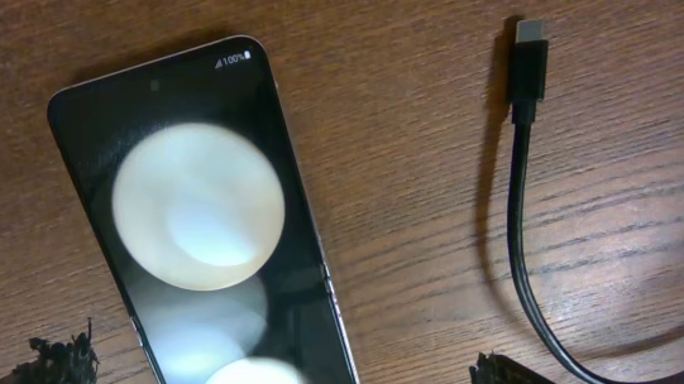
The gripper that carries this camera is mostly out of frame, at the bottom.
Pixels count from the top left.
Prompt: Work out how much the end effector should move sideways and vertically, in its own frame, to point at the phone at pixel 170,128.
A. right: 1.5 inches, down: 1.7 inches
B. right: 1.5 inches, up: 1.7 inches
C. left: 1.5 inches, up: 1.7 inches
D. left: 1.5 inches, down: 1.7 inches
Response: C.

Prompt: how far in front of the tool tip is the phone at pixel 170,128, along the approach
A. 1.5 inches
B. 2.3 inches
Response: B.

